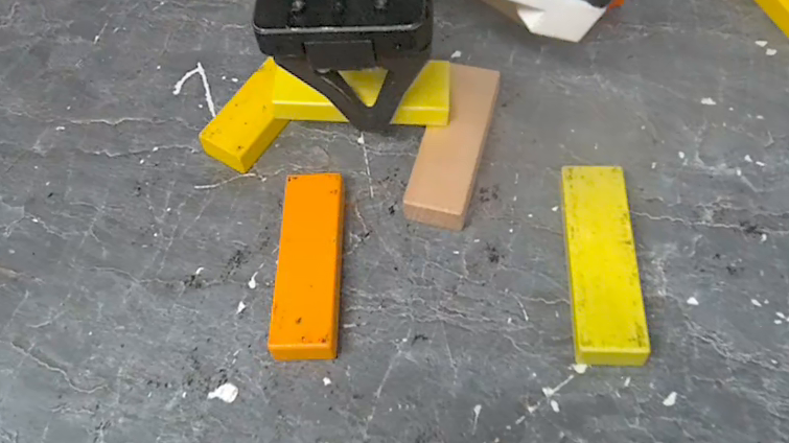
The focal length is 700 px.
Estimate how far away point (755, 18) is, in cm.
40.6
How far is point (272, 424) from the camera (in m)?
0.30
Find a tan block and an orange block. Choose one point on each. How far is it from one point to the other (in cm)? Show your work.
Tan block: pixel (456, 148), depth ≈ 35.3 cm
Orange block: pixel (306, 262), depth ≈ 32.6 cm
Difference across the image ≈ 8.8 cm
Depth difference = 35.3 − 32.6 = 2.7 cm
Distance = √(difference across the image² + depth difference²) = √(8.8² + 2.7²) = 9.2 cm
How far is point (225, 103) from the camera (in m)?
0.40
